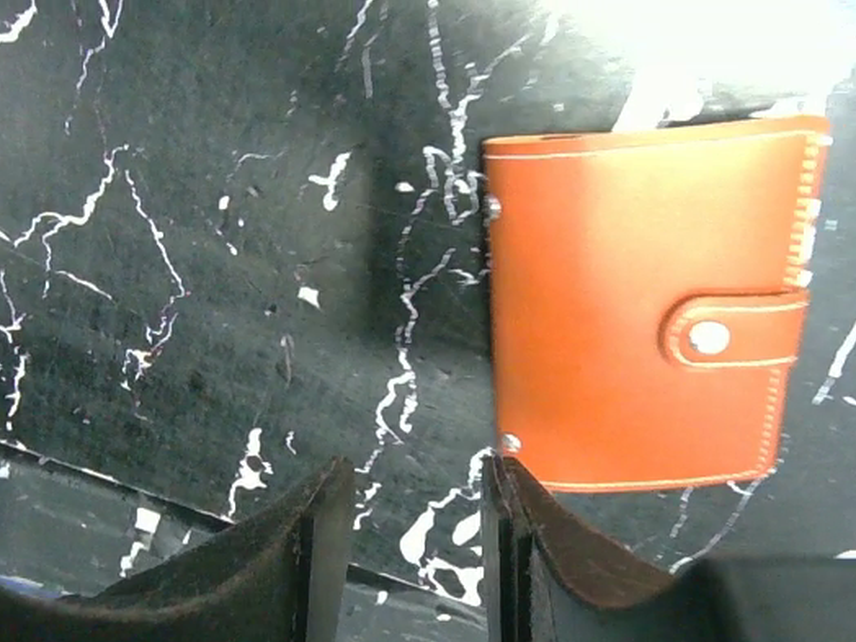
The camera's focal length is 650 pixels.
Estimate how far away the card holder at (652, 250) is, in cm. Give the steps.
Physical span ≈ 8.3 cm
Opposite edges: (493, 313), (808, 299)
Span in the image = √((808 - 493)² + (313 - 299)²) = 315 px
Distance = focal length · physical span / span in the image = 650 · 8.3 / 315 = 17.1 cm
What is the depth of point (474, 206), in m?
0.174
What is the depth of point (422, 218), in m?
0.177
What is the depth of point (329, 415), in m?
0.210
